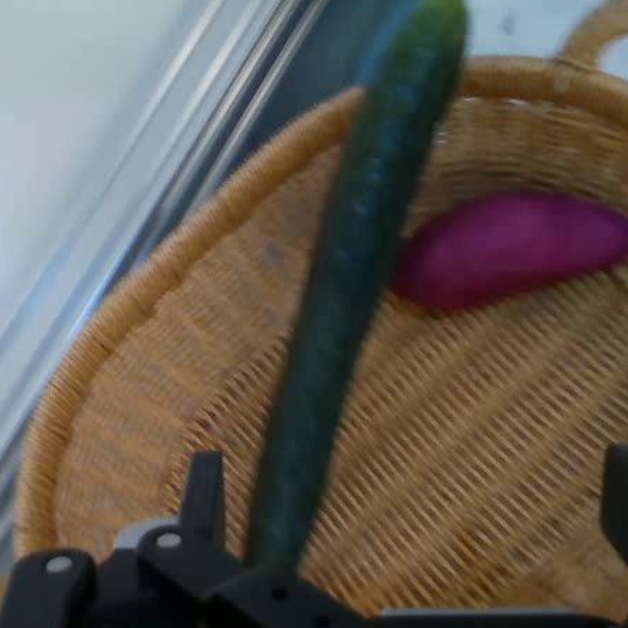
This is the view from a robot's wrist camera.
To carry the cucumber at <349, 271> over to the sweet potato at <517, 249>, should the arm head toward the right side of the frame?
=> yes
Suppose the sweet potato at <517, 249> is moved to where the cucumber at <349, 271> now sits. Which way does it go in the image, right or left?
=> left
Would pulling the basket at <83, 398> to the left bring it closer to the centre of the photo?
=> no
